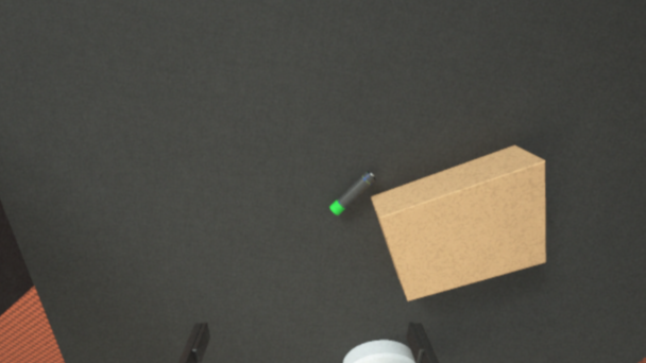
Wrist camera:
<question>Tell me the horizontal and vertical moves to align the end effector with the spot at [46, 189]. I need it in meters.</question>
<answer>left 0.222 metres / up 0.009 metres</answer>
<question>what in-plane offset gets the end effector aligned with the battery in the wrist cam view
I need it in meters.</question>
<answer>right 0.037 metres / up 0.010 metres</answer>
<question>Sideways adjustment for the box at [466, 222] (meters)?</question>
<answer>right 0.123 metres</answer>
